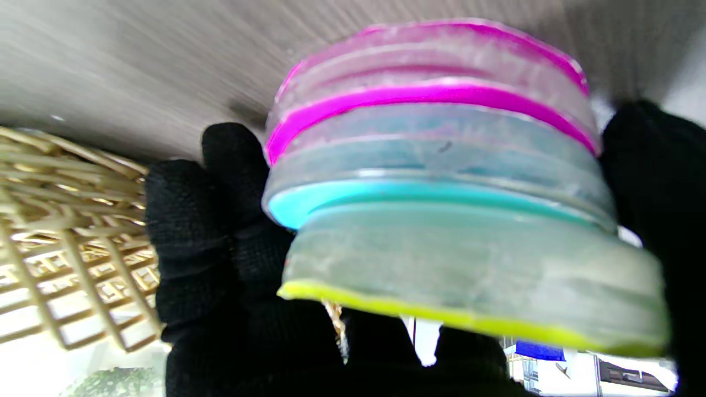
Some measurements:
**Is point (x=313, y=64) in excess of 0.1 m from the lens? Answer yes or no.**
No

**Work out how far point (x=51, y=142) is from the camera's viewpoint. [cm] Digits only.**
12.1

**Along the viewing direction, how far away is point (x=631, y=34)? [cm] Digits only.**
5.6

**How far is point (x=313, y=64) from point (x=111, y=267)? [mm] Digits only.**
113

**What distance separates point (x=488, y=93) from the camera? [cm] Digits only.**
5.8

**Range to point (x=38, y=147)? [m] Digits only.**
0.119

